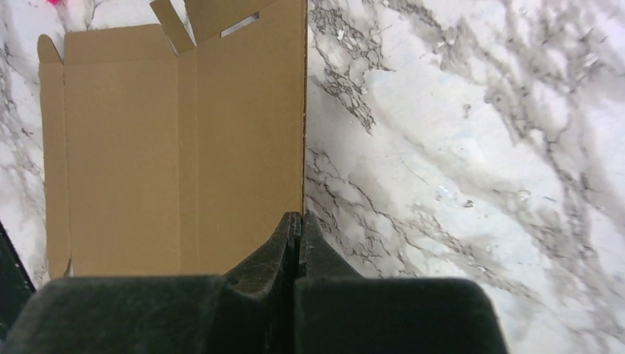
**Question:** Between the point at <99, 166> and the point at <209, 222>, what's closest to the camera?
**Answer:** It looks like the point at <209, 222> is nearer.

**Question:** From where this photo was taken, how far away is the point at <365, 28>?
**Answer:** About 280 mm.

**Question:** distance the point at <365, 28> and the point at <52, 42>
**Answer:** About 312 mm apart.

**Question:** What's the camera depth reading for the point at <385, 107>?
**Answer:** Looks like 279 mm.

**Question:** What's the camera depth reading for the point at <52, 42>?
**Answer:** Somewhere near 319 mm.

